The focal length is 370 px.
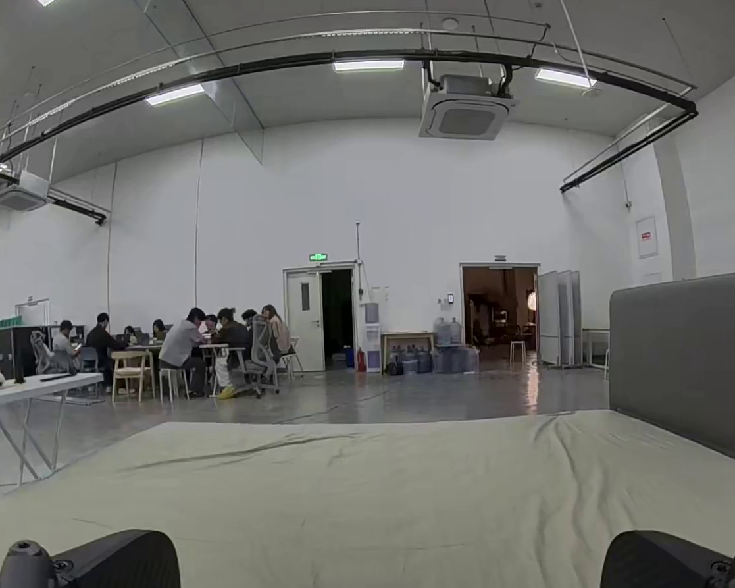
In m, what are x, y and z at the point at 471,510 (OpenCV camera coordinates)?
(0.209, 0.431, 0.646)

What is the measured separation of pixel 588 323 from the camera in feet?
23.522

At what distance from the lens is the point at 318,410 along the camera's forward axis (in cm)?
398.1

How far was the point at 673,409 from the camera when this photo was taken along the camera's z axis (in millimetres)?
910

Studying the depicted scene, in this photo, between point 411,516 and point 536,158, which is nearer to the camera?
point 411,516

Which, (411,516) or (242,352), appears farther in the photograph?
(242,352)

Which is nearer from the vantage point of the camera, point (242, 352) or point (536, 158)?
point (242, 352)

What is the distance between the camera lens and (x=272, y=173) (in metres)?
7.621

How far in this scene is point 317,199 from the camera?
7552mm

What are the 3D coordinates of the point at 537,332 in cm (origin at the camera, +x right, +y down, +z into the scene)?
(351.4, 71.7, 718.6)

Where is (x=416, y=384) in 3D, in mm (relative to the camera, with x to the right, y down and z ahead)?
(746, 1385, 5579)

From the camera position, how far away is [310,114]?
24.241 feet

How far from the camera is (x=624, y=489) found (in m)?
0.621

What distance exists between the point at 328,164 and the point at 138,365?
5.270m

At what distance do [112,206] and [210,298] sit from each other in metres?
3.694

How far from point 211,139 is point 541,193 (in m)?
7.381

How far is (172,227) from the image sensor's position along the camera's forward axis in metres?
7.537

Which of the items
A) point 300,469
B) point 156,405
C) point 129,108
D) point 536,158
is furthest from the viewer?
point 536,158

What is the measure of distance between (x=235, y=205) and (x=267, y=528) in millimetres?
7792

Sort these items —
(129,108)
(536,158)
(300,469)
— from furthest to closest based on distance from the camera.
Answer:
(536,158) > (129,108) > (300,469)

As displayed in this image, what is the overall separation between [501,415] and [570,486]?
3.007m

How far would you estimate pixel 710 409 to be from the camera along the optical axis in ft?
2.419

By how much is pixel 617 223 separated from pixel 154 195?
10.550 meters
